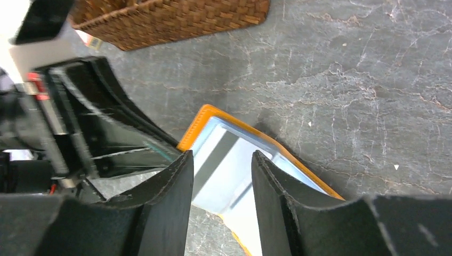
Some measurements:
Q1. How much does the wrist need to advance for the fingertips to be even with the striped card at (216, 149)? Round it.
A1. 0.03m

